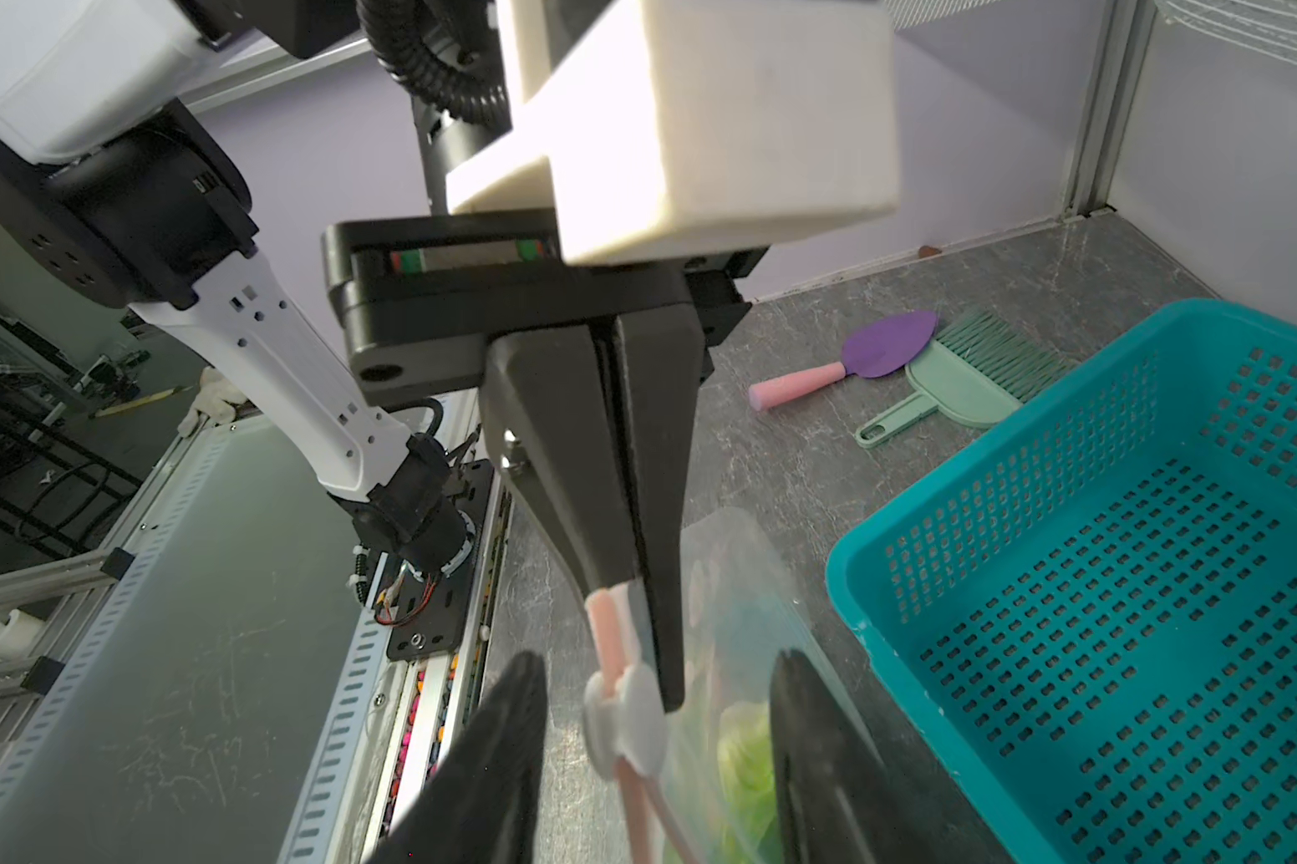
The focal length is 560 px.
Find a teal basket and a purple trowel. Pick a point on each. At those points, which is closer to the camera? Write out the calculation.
Teal basket: at (1145, 607), depth ≈ 37.5 cm
Purple trowel: at (894, 338), depth ≈ 59.2 cm
Compare the depths: 37.5 < 59.2
Closer: teal basket
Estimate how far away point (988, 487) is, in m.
0.38
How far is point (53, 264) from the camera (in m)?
0.29
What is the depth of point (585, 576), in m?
0.11
